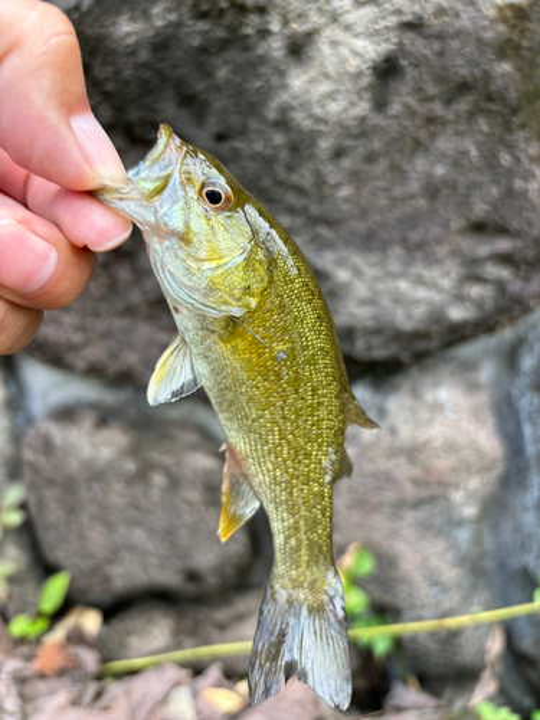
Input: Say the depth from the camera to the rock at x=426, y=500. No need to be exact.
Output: 0.49 meters
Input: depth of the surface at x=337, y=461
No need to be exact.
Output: 0.40 meters
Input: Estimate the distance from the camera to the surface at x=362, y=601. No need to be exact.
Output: 0.51 meters
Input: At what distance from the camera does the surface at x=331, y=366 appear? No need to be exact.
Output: 0.38 meters
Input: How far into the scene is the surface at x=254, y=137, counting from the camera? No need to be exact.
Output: 0.43 meters
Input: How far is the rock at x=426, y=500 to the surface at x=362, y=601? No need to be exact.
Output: 0.08 meters
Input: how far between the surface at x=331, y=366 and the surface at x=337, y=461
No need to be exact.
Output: 0.05 meters
